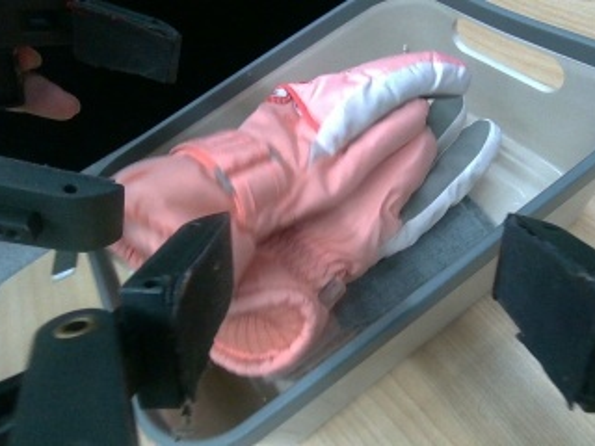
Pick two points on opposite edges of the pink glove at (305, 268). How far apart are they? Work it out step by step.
Real size ≈ 15.0 cm
Opposite edges: (228, 369), (427, 112)
Size in the image = √((427 - 228)² + (369 - 112)²) = 325 px
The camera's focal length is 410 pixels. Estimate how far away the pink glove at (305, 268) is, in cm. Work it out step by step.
Depth = focal length · real size / size in the image = 410 · 15.0 / 325 = 18.9 cm
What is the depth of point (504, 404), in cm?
20.1
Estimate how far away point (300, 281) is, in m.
0.168
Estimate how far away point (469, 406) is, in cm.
20.5
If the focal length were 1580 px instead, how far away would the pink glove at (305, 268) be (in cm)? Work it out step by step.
Depth = focal length · real size / size in the image = 1580 · 15.0 / 325 = 72.9 cm
